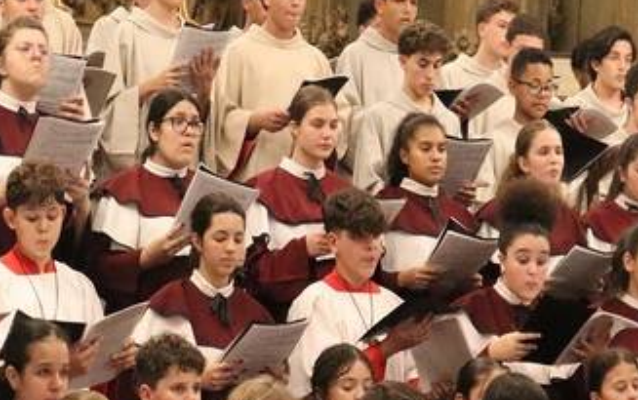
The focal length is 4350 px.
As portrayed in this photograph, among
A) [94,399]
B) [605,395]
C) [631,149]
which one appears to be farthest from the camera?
[631,149]

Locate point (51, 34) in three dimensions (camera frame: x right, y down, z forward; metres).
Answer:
(-1.18, -0.73, 19.29)

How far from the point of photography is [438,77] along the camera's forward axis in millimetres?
19817

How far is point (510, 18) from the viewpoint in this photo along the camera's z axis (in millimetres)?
20780

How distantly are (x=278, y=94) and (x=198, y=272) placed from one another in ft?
13.7

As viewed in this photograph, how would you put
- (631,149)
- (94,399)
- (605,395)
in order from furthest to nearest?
1. (631,149)
2. (605,395)
3. (94,399)

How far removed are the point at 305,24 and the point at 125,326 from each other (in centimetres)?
1528

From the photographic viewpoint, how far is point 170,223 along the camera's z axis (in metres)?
16.2

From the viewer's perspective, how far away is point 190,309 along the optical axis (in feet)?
49.6

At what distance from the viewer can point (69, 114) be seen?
54.9ft

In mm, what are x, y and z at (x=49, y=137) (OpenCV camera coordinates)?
(-945, -219, 15297)

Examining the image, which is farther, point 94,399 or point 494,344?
point 494,344

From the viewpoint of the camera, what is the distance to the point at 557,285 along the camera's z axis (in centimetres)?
1637

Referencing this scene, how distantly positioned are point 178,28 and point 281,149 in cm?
81

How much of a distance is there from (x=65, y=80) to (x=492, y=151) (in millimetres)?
3267

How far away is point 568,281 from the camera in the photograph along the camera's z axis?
53.7 ft

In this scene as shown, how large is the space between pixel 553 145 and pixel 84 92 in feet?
6.30

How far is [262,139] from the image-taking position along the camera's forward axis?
62.3 ft

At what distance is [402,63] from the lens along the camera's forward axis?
18.7 m

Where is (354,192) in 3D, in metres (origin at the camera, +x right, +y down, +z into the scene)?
(0.13, -0.03, 15.69)

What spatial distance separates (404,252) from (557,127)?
6.11ft

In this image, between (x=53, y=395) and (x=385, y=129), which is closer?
(x=53, y=395)
